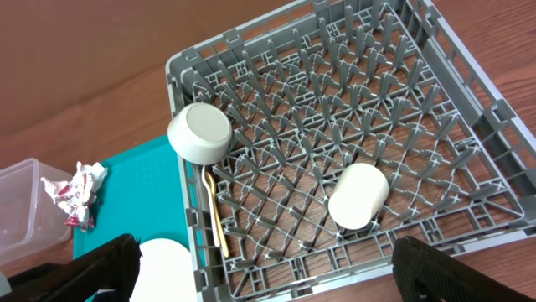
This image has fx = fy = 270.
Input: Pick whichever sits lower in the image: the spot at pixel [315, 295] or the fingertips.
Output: the spot at pixel [315, 295]
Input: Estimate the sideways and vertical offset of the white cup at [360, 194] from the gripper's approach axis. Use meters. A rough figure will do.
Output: right 0.12; down 0.13
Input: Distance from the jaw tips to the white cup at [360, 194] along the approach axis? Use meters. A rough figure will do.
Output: 0.23
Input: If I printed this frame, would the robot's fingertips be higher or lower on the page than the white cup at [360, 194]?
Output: lower
